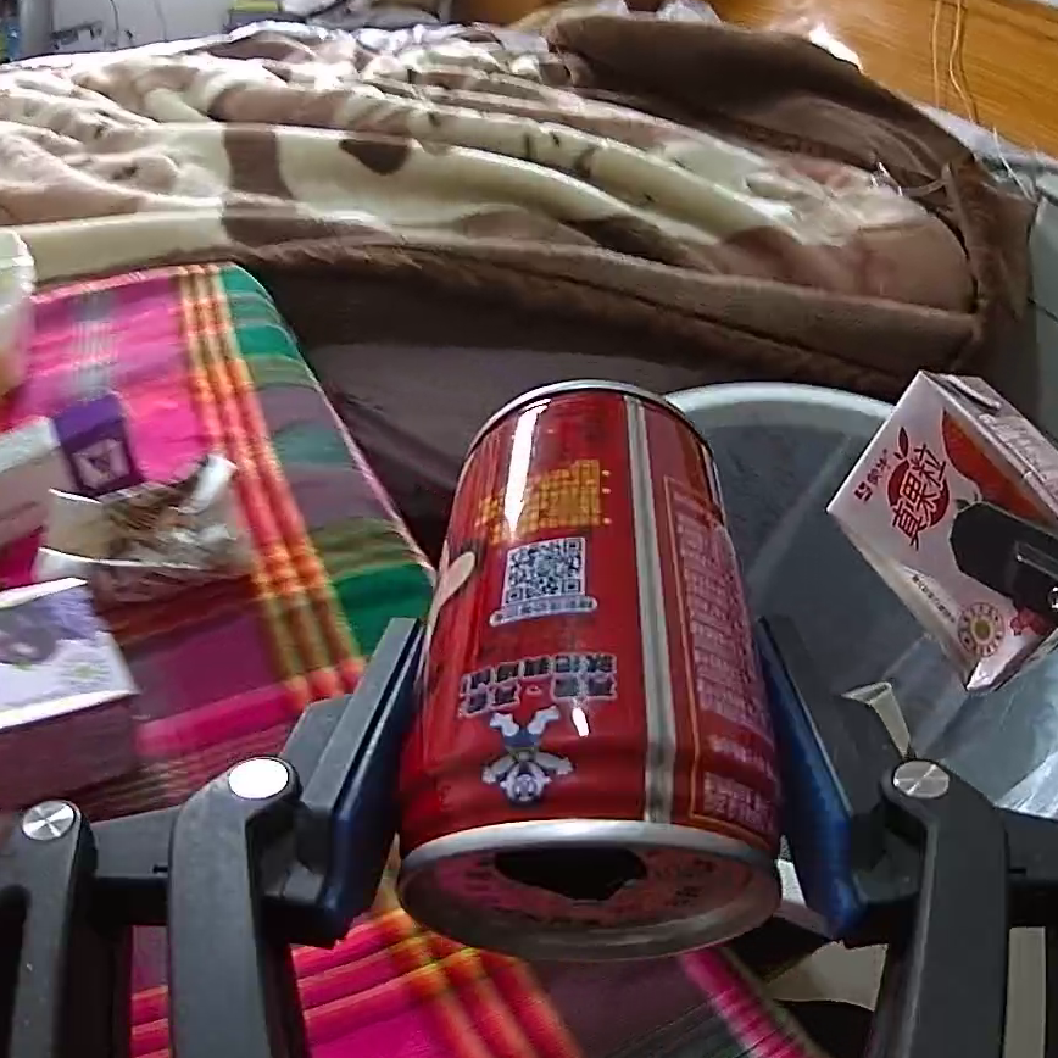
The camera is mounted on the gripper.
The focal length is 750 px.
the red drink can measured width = 4.5 centimeters
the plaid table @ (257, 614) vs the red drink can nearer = the red drink can
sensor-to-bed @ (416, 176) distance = 66.4 centimeters
